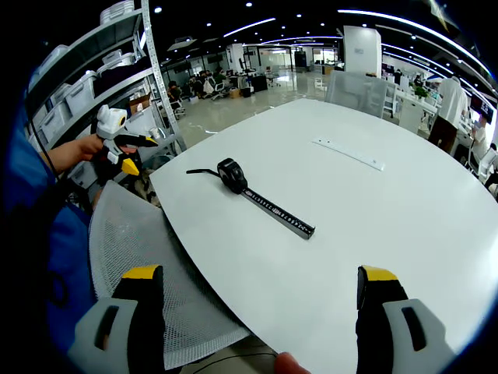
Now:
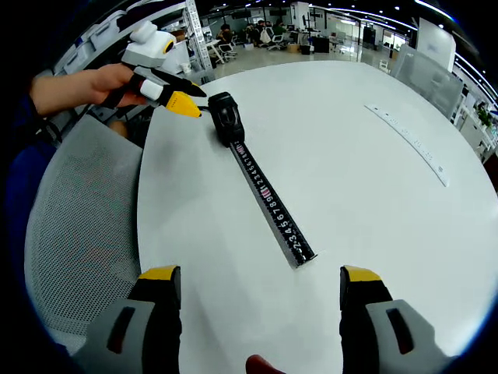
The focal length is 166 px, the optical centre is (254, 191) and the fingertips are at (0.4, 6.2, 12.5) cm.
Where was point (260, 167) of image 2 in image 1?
[266, 199]
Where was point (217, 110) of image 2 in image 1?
[228, 172]
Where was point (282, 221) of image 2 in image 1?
[291, 220]
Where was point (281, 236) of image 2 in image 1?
[293, 227]
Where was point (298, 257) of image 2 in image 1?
[306, 232]
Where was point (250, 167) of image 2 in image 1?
[260, 201]
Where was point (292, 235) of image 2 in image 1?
[299, 225]
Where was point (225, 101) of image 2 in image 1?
[231, 165]
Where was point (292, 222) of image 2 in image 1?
[296, 219]
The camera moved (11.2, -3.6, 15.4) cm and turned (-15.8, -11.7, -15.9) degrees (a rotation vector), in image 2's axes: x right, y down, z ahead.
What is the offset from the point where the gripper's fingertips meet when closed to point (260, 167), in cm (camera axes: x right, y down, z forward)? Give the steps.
In image 1: (266, 199)
Lens distortion: small
With the camera's turn undone = (266, 199) rotated by (15.8, 11.7, 15.9) degrees = (305, 161)
Disparity in x = 305 − 260 = 45 px
Pixels from centre = 305 − 254 = 51 px
Depth = (focal length × move right − pixels from centre × move ahead) / disparity = (166 × 11.2 − 51 × 15.4) / 45 = (1859.2 − 785.4) / 45 = 1073.8 / 45 = 23.9 cm
Right of the camera = (x − centre x) × depth / focal length = (260 − 254) × 23.9 / 166 = 0.9 cm
Down from the camera = (y − centre y) × depth / focal length = (167 − 191) × 23.9 / 166 = -3.5 cm
Offset = (right, down, depth) − fingertips = (0.9, -3.5, 23.9) − (0.4, 6.2, 12.5) = (0.5, -9.7, 11.4) cm
Would closing now pinch that exact spot? no
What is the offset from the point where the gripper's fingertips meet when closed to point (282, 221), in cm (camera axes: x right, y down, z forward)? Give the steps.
In image 1: (291, 220)
Lens distortion: small
With the camera's turn undone = (291, 220) rotated by (15.8, 11.7, 15.9) degrees = (324, 189)
Disparity in x = 324 − 282 = 42 px
Pixels from centre = 324 − 254 = 70 px
Depth = (focal length × move right − pixels from centre × move ahead) / disparity = (166 × 11.2 − 70 × 15.4) / 42 = (1859.2 − 1078) / 42 = 781.2 / 42 = 18.6 cm
Right of the camera = (x − centre x) × depth / focal length = (282 − 254) × 18.6 / 166 = 3.1 cm
Down from the camera = (y − centre y) × depth / focal length = (221 − 191) × 18.6 / 166 = 3.4 cm
Offset = (right, down, depth) − fingertips = (3.1, 3.4, 18.6) − (0.4, 6.2, 12.5) = (2.7, -2.8, 6.1) cm
Would closing now pinch that exact spot? no
